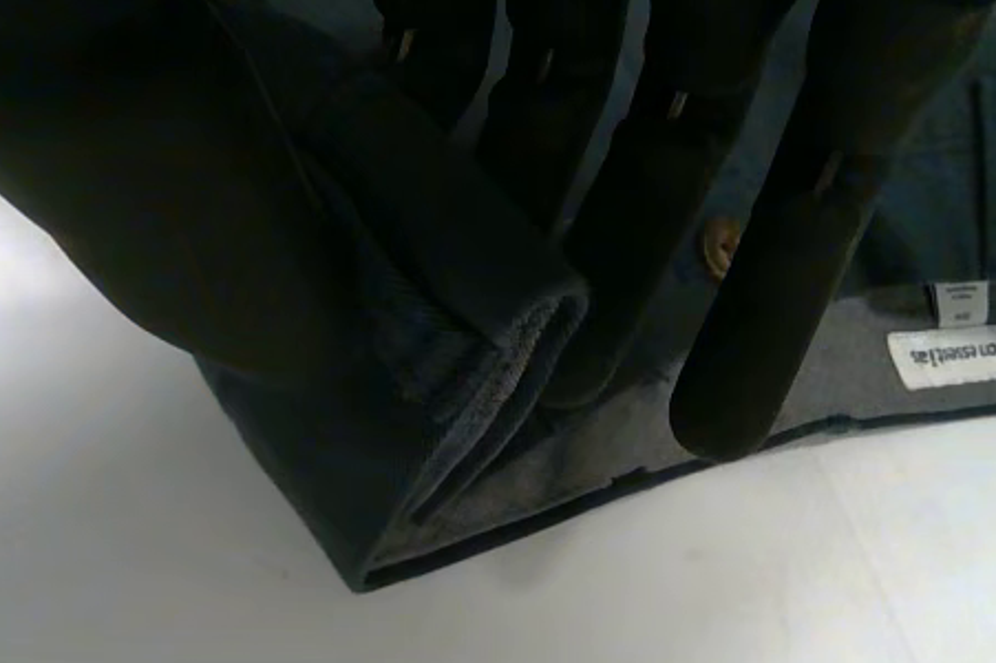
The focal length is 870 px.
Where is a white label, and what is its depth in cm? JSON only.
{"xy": [972, 354], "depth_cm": 25.1}
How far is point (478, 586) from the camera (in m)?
0.191
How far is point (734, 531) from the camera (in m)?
0.211
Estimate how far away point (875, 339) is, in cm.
24.1
